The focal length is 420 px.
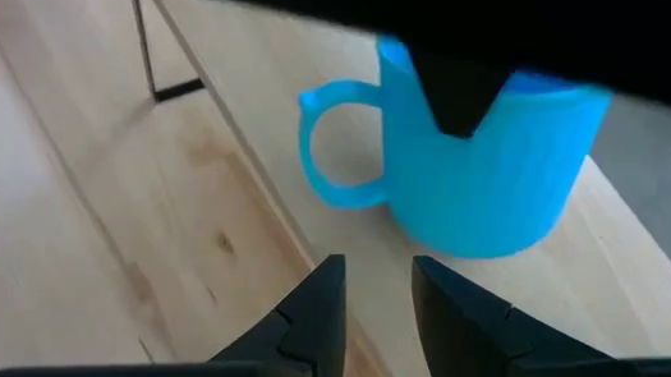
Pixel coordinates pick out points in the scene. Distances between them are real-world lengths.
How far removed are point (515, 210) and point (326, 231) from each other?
3.46 inches

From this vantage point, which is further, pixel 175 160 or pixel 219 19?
pixel 175 160

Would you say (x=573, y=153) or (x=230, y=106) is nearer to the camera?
(x=573, y=153)

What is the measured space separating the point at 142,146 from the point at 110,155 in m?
0.03

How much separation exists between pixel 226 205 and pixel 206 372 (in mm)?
321

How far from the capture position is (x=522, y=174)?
13.9 centimetres

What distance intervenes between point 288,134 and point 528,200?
0.395 ft

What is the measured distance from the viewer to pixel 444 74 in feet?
0.36

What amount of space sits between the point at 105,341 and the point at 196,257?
82 millimetres

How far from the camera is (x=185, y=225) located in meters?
0.33

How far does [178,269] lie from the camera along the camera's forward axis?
0.32 meters

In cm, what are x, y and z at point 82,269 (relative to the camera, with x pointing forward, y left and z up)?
(30.0, 18.1, -5.8)

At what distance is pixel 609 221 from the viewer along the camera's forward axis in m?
0.25

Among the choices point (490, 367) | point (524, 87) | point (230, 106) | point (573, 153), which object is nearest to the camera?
point (490, 367)

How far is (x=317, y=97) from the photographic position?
14.9 centimetres

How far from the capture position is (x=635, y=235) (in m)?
0.25

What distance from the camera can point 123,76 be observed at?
0.37 m

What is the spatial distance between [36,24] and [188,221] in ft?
0.71

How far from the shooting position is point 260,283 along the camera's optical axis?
0.33 metres

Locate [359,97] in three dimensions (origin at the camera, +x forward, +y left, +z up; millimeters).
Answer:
(152, -9, 33)

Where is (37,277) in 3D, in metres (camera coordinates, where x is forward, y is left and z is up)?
(0.291, 0.206, -0.062)

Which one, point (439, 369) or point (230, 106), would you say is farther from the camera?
point (230, 106)

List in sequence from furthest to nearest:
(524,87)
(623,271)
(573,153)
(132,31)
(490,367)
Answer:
(132,31), (623,271), (573,153), (524,87), (490,367)
